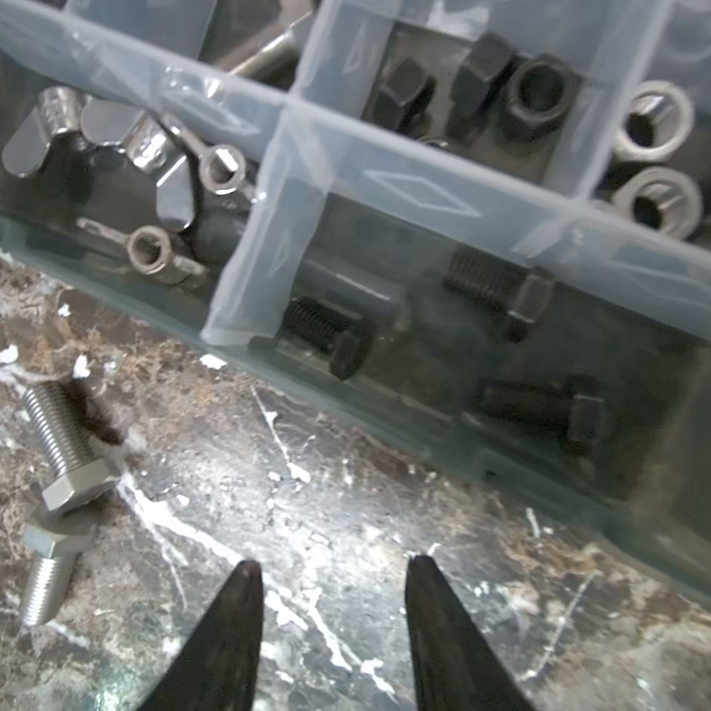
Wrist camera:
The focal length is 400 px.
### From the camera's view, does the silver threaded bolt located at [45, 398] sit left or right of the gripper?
left

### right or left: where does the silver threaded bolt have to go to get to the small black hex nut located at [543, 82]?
right

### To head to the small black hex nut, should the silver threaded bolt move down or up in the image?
up

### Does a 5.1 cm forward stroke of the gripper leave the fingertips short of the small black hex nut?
yes

